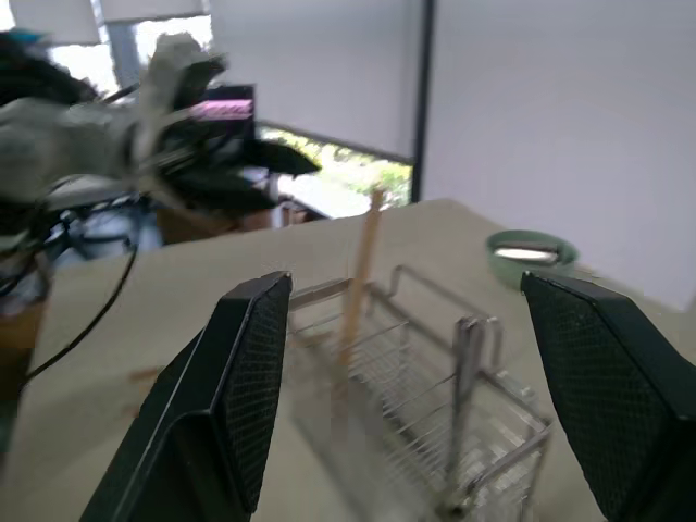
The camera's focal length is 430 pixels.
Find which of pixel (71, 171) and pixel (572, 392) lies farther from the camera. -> pixel (71, 171)
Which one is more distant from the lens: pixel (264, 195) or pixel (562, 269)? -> pixel (562, 269)
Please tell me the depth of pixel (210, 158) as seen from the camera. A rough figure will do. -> 12 inches
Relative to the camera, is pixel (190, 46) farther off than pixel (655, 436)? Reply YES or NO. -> YES
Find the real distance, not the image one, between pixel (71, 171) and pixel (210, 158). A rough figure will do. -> 5 inches
